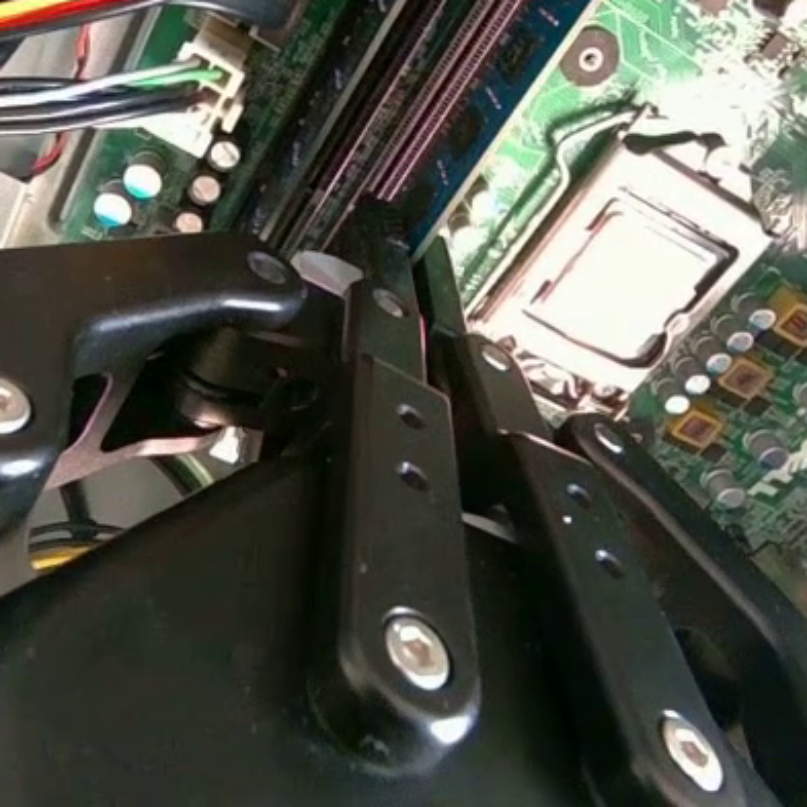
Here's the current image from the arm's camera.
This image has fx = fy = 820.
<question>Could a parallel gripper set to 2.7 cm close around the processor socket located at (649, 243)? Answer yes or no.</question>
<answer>no</answer>
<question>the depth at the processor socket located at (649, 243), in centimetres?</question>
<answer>It's about 18.2 cm away.</answer>
